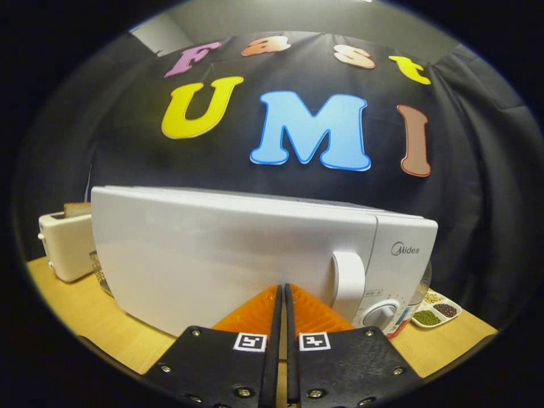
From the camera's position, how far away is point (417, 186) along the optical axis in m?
0.465

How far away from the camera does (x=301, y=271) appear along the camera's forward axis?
0.133m

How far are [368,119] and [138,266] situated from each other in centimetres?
65.5

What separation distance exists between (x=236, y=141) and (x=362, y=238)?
50.4 centimetres

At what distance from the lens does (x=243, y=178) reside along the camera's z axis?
0.528 m

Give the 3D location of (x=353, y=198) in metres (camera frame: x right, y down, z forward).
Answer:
(0.230, -0.021, 0.487)

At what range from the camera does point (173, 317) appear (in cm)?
15.0

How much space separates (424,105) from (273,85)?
0.595 metres

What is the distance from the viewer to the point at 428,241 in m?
0.120

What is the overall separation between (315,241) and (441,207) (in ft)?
2.130

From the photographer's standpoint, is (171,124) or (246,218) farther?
(171,124)

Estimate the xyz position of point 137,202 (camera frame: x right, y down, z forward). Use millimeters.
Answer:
(-130, -4, 145)

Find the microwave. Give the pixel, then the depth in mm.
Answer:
[236, 255], 137 mm

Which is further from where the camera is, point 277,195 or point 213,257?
point 277,195

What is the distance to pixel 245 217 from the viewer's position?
0.135m

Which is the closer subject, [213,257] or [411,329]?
[213,257]

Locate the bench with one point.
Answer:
[89, 317]

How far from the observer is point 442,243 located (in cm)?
45.5

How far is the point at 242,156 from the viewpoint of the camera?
526 millimetres
